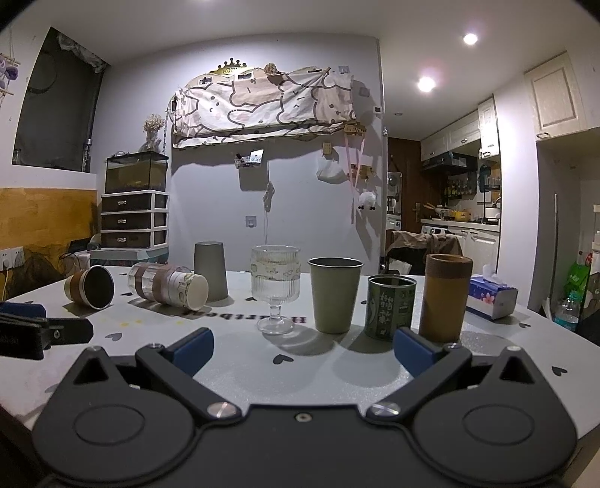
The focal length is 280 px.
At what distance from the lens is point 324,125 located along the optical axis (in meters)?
1.278

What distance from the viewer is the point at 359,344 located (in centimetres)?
37.2

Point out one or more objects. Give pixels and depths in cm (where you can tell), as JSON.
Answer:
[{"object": "tissue pack", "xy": [492, 296], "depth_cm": 41.9}, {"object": "green tin", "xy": [390, 306], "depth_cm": 37.2}, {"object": "olive cup", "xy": [335, 295], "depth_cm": 39.6}, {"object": "ribbed stemmed glass", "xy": [275, 289]}, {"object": "tall tan cup", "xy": [446, 296], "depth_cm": 35.5}]

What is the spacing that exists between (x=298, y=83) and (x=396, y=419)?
1537 millimetres

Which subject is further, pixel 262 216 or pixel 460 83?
pixel 460 83

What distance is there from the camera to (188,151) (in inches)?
52.51

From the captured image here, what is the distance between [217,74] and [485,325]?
5.378 ft

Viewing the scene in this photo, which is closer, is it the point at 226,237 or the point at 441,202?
the point at 226,237

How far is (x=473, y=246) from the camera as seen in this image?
2.114 metres

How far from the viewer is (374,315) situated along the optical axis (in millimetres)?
387

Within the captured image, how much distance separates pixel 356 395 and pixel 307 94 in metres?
1.409

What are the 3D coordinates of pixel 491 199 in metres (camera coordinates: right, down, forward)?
(1.830, -0.605, 2.293)

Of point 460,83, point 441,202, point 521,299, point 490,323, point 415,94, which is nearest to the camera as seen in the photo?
point 490,323

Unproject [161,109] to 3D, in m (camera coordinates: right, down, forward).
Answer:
(-0.838, -0.877, 1.286)

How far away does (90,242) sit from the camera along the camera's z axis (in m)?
1.213

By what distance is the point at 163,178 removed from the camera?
131.8 centimetres

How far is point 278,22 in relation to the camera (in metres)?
1.119

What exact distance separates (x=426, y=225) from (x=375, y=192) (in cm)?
210.7
